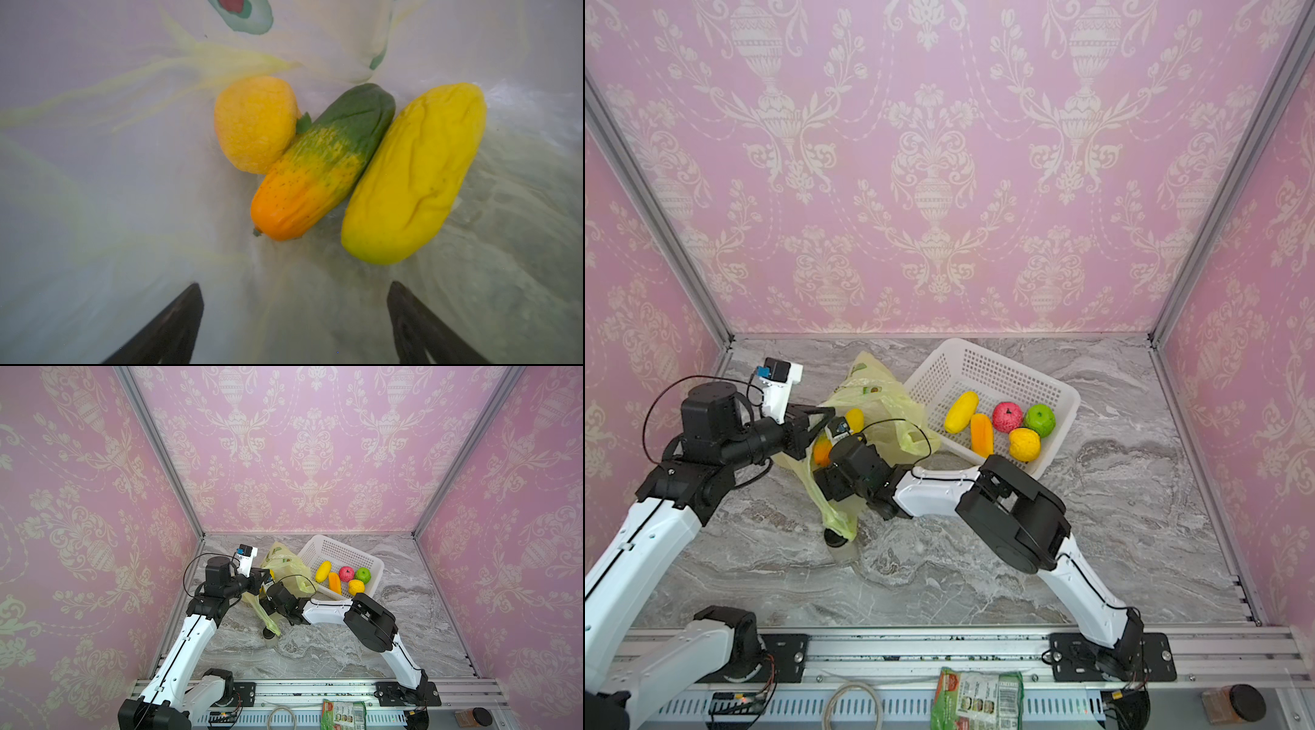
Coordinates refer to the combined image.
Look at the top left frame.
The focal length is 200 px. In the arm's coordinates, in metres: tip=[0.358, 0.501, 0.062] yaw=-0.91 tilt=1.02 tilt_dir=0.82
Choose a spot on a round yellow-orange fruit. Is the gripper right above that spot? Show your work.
Round yellow-orange fruit: pixel (255, 124)
Going straight down, the gripper lands at: (308, 297)
Offset right in the image ~ -0.016 m
Offset up in the image ~ 0.085 m
Image right, in the arm's axes = (cos(yaw), sin(yaw)) = (cos(-0.91), sin(-0.91)) = (0.614, -0.790)
Image up, in the arm's axes = (-sin(yaw), cos(yaw)) = (0.790, 0.614)
Move = offset right * image right + offset up * image up = -0.016 * (0.614, -0.790) + 0.085 * (0.790, 0.614) = (0.057, 0.065) m
New position = tip + move = (0.358, 0.501) + (0.057, 0.065) = (0.415, 0.566) m
Distance to move = sqrt(0.057**2 + 0.065**2) = 0.086 m
Lined up (within 0.02 m)? 0.086 >= 0.02, so no
